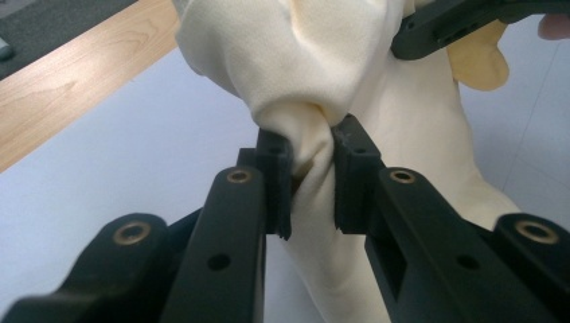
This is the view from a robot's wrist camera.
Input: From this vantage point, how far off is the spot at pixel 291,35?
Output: 3 inches
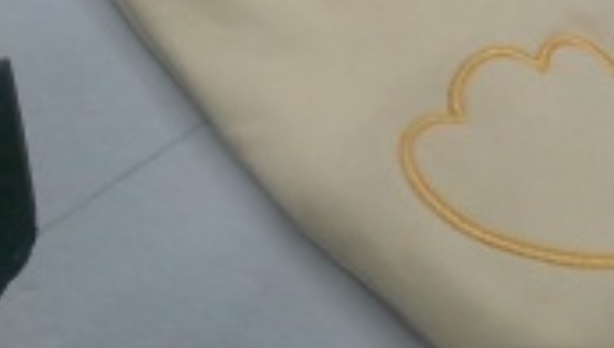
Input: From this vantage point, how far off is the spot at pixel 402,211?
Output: 6 inches
